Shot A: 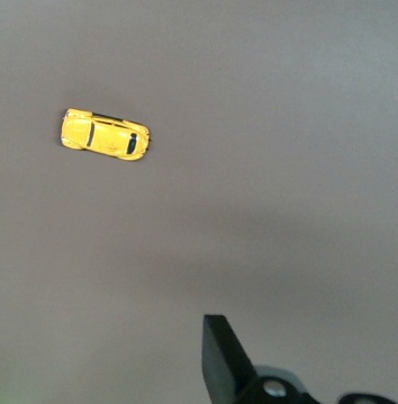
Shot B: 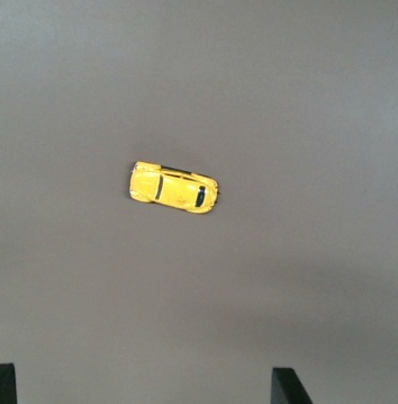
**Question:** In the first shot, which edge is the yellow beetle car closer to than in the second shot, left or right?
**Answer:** Left

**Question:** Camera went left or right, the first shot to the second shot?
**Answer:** Left

